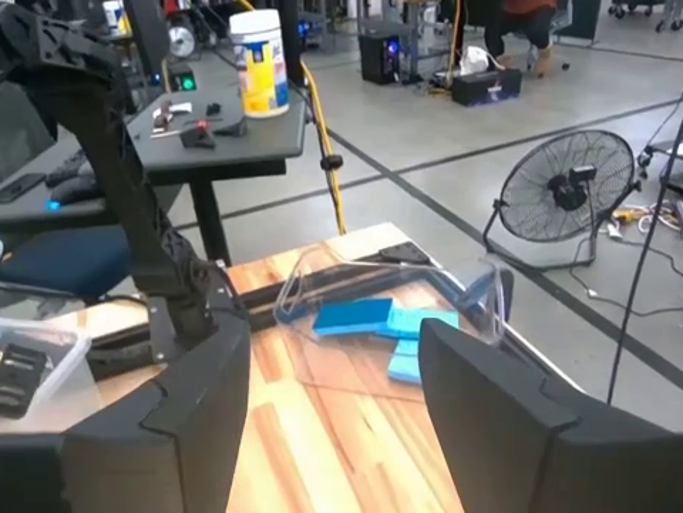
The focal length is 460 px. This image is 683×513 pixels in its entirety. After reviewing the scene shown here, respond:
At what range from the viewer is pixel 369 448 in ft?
1.645

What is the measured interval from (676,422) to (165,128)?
166.2 centimetres

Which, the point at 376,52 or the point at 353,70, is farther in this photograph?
the point at 353,70

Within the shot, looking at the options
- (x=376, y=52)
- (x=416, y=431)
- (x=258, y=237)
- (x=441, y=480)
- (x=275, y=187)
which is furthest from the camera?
(x=376, y=52)

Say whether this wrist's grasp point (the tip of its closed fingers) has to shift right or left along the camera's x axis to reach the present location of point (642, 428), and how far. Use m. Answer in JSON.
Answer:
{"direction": "right", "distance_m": 0.039}

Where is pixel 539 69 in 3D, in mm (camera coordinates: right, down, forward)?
(1920, -1825, 4702)

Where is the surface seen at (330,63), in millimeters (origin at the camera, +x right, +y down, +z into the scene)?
(-150, -2501, 6006)

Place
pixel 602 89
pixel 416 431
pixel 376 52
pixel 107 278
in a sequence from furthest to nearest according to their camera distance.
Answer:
pixel 376 52 → pixel 602 89 → pixel 107 278 → pixel 416 431

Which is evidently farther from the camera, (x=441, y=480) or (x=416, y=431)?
(x=416, y=431)

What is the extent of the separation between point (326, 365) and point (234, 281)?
24.8 centimetres

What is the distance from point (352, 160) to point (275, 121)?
2428 mm

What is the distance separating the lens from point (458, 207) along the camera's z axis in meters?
2.674

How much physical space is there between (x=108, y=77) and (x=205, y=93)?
3.047ft

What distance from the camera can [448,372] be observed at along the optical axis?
91 mm

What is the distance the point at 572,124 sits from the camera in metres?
3.573

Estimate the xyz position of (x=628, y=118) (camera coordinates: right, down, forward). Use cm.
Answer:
(207.7, -100.1, 357.4)

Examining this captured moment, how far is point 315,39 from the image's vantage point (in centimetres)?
635.2

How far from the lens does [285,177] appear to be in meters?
3.190

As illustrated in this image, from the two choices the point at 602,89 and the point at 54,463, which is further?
the point at 602,89

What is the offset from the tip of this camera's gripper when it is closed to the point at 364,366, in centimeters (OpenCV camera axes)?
(2.9, 12.2, 48.7)

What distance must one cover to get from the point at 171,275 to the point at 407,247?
40.0 cm

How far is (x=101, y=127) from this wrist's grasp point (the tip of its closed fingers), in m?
0.418

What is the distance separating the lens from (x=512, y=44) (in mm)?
5279

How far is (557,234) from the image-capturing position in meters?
2.125

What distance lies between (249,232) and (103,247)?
121.0 centimetres

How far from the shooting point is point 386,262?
0.764 m

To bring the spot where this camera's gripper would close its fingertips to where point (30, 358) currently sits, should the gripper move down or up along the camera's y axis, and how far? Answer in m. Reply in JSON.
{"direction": "down", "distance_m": 0.066}
